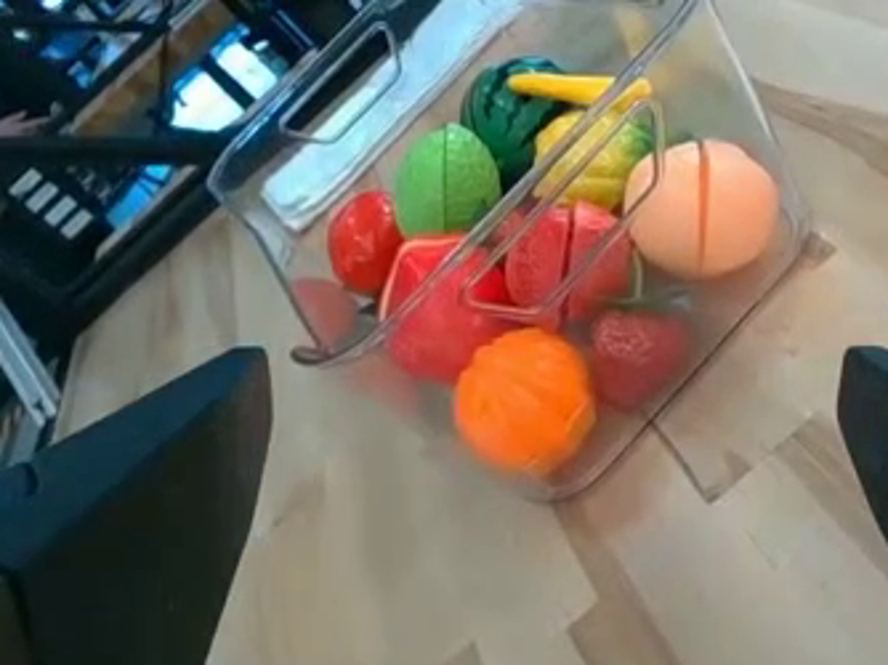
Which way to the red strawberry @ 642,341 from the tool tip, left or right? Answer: Right
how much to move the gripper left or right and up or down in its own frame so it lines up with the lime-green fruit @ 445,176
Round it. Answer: Left 3 centimetres / down 5 centimetres
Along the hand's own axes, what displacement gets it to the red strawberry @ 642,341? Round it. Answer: Right 4 centimetres / down 8 centimetres / forward 16 centimetres
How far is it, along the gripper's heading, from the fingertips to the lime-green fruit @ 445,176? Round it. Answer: 26 centimetres
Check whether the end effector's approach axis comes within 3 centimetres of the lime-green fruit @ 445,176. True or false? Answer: False
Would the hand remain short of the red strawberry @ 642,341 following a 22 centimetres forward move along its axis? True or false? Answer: False
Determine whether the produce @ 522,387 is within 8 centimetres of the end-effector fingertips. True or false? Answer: False
